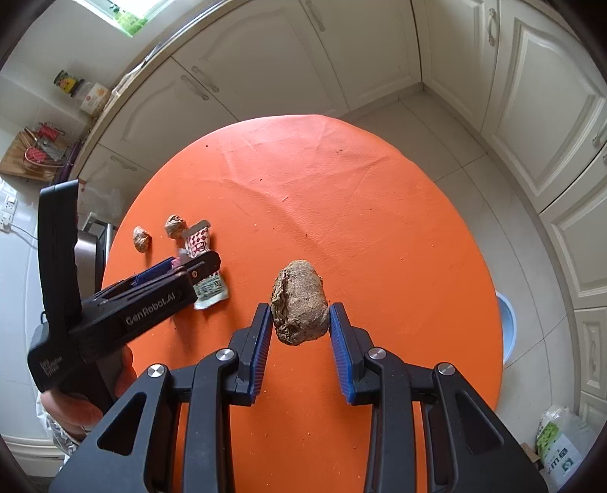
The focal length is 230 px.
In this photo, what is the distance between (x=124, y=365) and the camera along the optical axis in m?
0.12

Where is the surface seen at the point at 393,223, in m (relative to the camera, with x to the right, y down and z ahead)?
(0.066, -0.018, 0.152)

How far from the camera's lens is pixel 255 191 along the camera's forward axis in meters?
0.21

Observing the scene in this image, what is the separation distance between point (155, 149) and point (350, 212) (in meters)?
0.98

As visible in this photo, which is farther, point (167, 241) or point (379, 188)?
point (167, 241)

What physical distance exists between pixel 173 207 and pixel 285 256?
0.18 metres

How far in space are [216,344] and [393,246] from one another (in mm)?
168

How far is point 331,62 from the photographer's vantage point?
0.69 meters

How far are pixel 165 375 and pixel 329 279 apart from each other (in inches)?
4.81

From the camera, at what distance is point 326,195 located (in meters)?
0.18

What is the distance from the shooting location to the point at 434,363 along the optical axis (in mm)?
118

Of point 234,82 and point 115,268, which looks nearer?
point 115,268

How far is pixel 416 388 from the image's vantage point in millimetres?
64

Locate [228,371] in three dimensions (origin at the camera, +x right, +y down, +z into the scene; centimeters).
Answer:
(-2.5, 4.4, 7.3)

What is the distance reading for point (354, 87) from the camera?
82.6 cm

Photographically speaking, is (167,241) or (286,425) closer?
(286,425)

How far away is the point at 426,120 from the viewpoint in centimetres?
87.2
